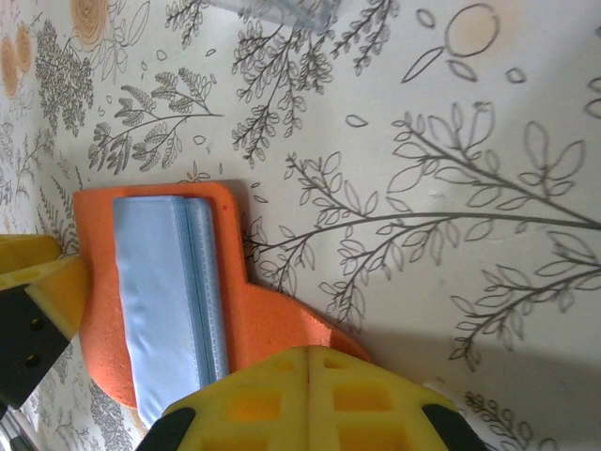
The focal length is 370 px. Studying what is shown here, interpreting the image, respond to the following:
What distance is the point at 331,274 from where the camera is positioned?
9.4 centimetres

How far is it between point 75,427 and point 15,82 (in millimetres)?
252

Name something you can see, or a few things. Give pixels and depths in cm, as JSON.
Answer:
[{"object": "sleeves", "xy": [164, 301], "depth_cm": 12.4}]

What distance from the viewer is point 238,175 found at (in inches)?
4.40

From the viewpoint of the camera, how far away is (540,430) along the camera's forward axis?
6.7 centimetres

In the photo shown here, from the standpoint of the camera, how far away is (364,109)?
81 mm

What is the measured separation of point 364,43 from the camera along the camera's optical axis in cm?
7.9

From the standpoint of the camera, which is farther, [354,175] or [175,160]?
[175,160]

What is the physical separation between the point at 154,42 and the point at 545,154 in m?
0.131

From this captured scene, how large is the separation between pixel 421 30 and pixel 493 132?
25 mm

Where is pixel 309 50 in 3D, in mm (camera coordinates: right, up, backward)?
(1, 43, -89)

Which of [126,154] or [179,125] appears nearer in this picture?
[179,125]

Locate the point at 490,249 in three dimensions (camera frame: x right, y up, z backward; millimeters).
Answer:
(35, -5, -68)

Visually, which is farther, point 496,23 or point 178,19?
point 178,19

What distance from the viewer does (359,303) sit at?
0.089 metres

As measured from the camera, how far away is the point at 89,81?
0.569 ft

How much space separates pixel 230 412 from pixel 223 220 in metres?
0.058

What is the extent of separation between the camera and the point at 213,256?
11.4 cm
